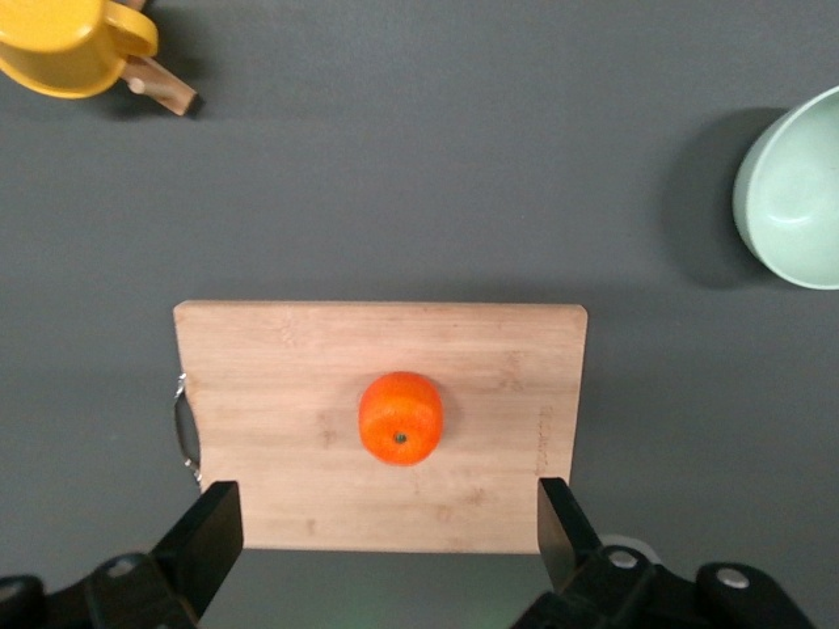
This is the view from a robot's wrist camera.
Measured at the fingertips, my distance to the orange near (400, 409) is 20.8 cm.
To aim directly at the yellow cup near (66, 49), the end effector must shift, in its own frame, up.
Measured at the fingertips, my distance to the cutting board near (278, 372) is 28.1 cm.
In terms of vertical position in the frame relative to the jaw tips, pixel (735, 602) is further down.
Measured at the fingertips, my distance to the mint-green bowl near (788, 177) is 38.4 cm.
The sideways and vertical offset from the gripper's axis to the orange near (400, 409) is 0.7 cm to the left and 2.1 cm down.
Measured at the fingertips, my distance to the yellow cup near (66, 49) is 29.5 cm.
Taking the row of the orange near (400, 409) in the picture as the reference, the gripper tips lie below it.
